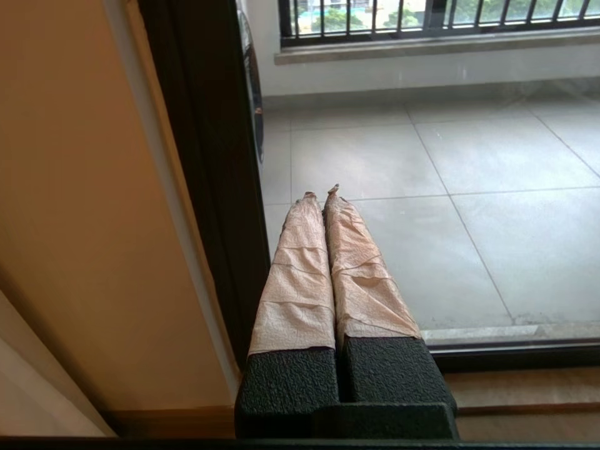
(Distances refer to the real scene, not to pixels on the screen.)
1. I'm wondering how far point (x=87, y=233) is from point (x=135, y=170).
13.2 centimeters
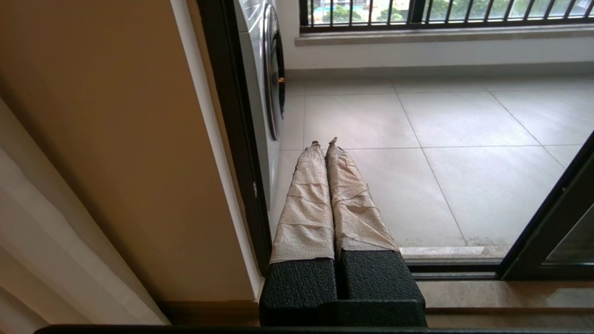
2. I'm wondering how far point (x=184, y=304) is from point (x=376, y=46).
186.3 centimeters
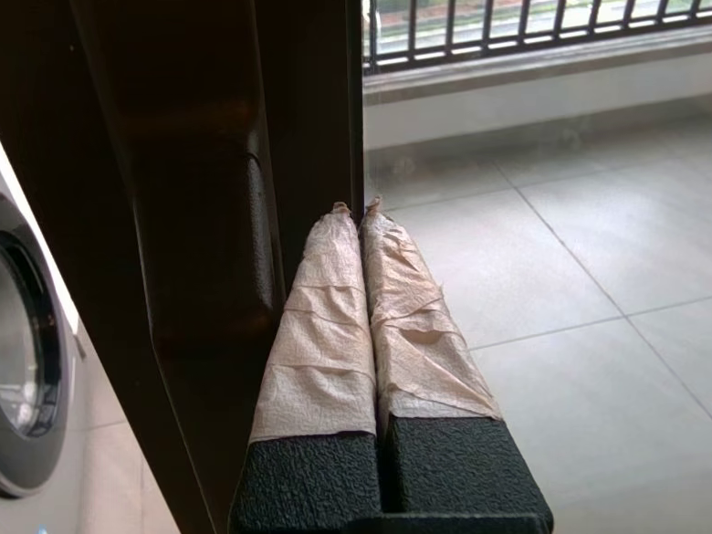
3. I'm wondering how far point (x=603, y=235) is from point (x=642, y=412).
63.5 centimeters
